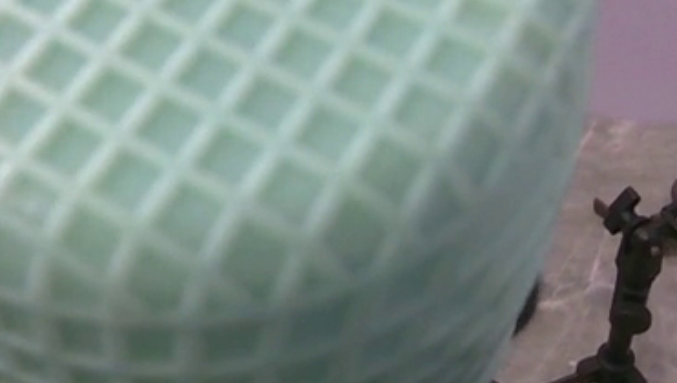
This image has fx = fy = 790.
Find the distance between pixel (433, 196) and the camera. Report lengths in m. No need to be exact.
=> 0.05 metres
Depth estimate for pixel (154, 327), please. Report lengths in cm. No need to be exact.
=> 5 centimetres
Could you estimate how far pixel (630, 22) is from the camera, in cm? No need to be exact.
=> 68 centimetres
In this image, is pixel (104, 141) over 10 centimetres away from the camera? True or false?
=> false
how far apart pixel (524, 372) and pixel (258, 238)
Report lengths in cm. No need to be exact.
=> 57 centimetres
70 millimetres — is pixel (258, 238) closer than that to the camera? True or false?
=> true
